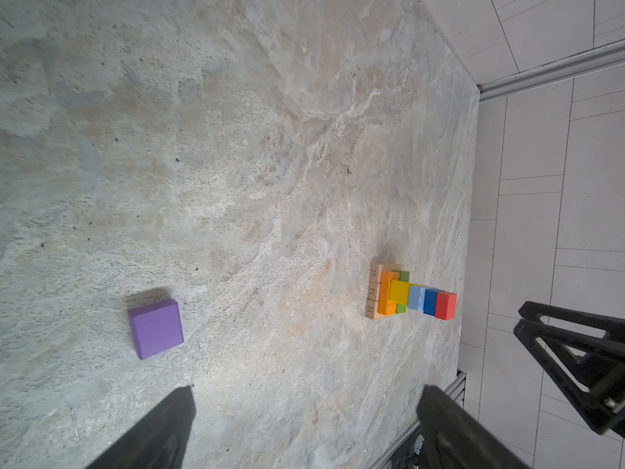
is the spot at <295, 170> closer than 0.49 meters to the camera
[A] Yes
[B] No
[A] Yes
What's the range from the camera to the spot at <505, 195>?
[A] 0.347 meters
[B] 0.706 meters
[B] 0.706 meters
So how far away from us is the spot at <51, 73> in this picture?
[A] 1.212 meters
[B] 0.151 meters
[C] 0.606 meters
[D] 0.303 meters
[B] 0.151 meters
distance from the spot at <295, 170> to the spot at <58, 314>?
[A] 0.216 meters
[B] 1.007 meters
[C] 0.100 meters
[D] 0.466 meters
[A] 0.216 meters
